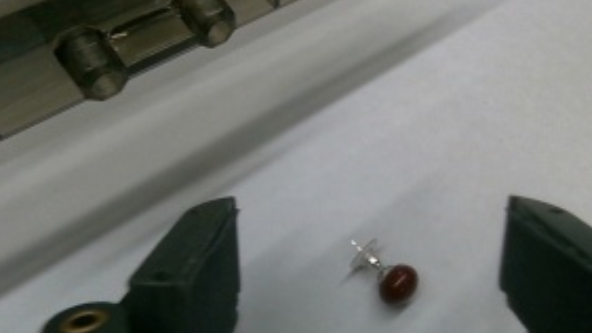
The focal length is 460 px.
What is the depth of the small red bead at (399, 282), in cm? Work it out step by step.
Actual size ≈ 1.0 cm
Edge pixels: (390, 302), (408, 266)
Size in pixels = √((408 - 390)² + (302 - 266)²) = 40 px
Distance = focal length × actual size / size in pixels = 460 × 1.0 / 40 = 11.5 cm
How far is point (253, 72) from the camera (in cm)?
15.3
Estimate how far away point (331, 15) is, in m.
0.167
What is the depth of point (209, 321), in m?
0.076
